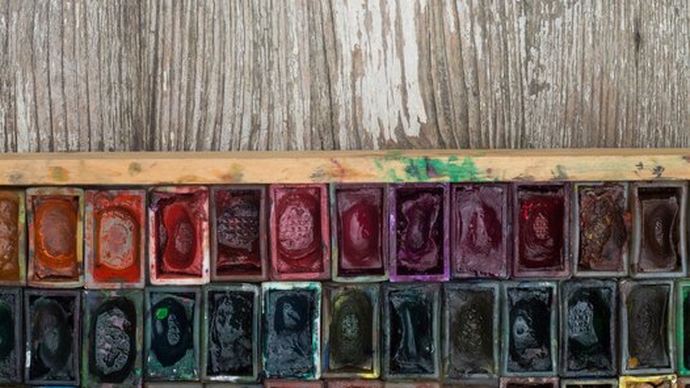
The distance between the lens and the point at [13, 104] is 473 millimeters.
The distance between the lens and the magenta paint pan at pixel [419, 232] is 452 millimeters.
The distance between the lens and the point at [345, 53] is 472 millimeters.
